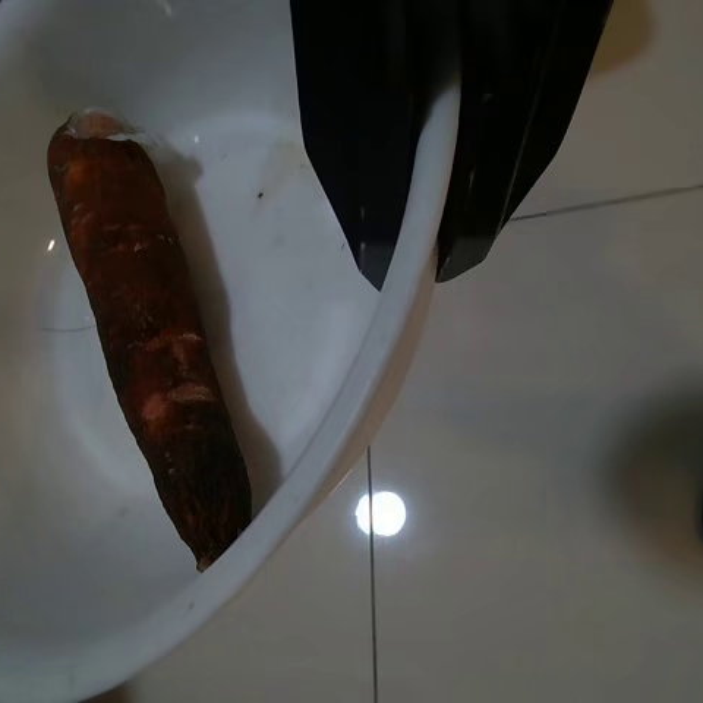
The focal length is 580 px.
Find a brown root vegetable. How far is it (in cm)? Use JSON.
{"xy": [154, 352], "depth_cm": 11.7}
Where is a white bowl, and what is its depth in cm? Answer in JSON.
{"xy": [21, 586], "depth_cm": 12.7}
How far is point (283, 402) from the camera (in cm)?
12.1
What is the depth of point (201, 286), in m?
0.14
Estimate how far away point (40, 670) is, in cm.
9.8
